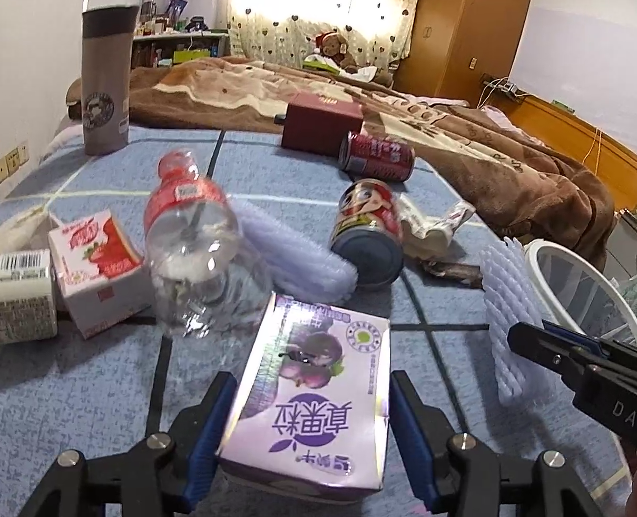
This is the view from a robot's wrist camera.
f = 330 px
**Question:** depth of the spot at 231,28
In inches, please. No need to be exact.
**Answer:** about 76 in

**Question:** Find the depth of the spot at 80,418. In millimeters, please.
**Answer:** about 108 mm

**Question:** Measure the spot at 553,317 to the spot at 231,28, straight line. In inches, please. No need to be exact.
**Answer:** about 103 in

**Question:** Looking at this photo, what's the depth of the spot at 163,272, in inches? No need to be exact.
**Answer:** about 6 in

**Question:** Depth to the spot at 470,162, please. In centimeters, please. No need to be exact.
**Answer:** about 74 cm

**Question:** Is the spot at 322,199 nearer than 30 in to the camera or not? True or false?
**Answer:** true

